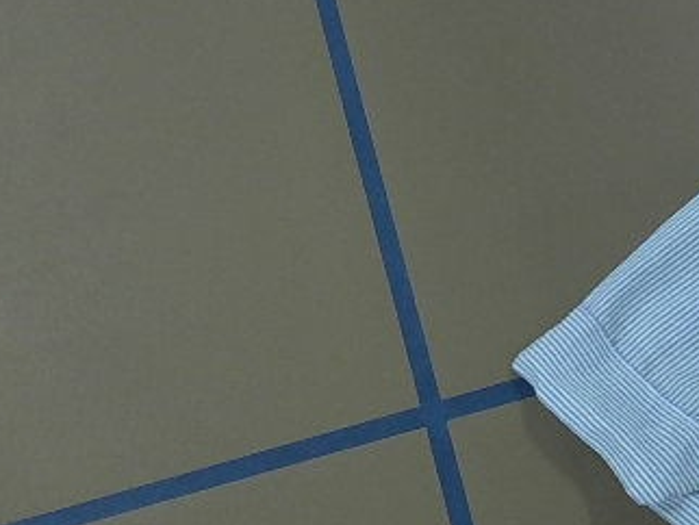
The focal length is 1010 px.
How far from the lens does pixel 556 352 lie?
17.56 inches

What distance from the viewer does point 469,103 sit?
495mm

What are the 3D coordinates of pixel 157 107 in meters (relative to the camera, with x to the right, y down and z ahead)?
(-0.096, -0.078, 0.533)

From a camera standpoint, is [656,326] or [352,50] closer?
[656,326]

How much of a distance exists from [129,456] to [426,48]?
244 millimetres

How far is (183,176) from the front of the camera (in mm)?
519

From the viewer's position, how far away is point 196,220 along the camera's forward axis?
0.51 m

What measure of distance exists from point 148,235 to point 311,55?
121 millimetres

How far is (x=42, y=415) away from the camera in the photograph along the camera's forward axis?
1.648ft

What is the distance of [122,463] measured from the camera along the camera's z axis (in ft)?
1.60

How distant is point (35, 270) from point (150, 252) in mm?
59

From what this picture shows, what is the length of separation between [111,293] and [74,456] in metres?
0.08

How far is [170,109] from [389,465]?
21.3cm

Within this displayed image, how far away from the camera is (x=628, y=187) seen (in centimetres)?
46.6

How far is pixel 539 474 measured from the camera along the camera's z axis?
0.44 m

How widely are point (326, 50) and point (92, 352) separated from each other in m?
0.19

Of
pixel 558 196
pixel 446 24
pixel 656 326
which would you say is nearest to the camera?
pixel 656 326

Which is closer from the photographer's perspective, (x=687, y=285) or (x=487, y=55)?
(x=687, y=285)

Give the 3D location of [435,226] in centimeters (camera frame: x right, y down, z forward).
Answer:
(4.1, -1.7, 48.3)

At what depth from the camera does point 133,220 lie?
51.9cm

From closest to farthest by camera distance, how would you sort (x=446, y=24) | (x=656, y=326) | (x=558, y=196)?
(x=656, y=326), (x=558, y=196), (x=446, y=24)

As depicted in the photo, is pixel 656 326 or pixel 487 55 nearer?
pixel 656 326

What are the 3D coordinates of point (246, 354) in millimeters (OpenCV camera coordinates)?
(-48, 44, 487)
